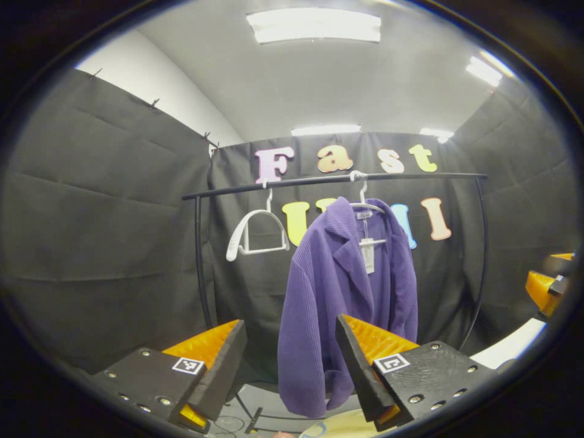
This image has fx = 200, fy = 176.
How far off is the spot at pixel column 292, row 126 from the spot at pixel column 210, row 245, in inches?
91.7
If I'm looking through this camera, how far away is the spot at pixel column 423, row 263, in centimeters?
93.4
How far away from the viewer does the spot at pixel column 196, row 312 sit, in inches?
34.8
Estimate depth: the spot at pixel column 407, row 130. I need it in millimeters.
2512
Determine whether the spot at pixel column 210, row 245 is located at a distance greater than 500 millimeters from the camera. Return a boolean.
true
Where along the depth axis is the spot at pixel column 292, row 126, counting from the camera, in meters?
2.567
